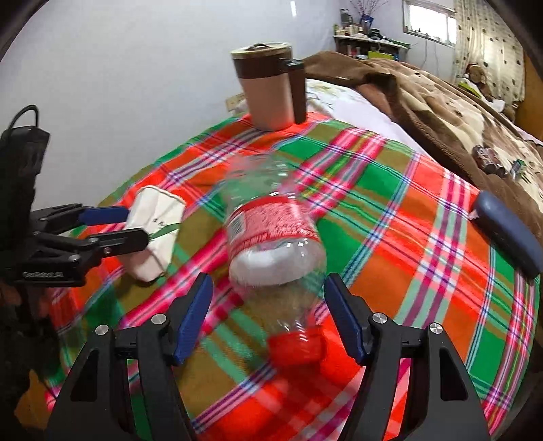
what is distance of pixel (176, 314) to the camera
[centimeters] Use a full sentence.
The camera depth at pixel (176, 314) is 7.6cm.
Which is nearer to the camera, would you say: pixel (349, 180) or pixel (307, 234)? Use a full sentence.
In this photo, of pixel (349, 180) and pixel (307, 234), the one closer to the camera is pixel (307, 234).
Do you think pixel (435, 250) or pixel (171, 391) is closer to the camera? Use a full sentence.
Depth-wise, of pixel (435, 250) and pixel (171, 391), the nearer is pixel (171, 391).
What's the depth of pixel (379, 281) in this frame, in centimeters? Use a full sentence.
Pixel (379, 281) has a depth from the camera of 13.5cm.
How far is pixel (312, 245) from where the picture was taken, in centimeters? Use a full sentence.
Measured from the camera, pixel (312, 245) is 10.5cm away.
